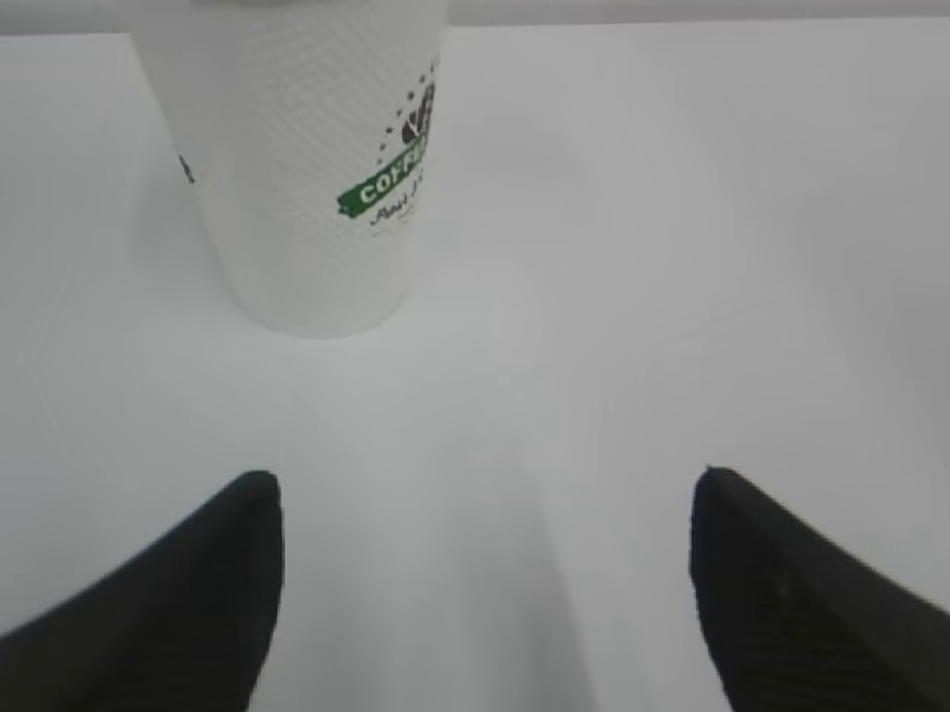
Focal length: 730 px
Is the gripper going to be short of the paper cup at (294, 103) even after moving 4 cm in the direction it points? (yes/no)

yes

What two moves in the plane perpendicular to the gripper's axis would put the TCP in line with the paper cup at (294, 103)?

left: 4.2 cm, up: 6.2 cm

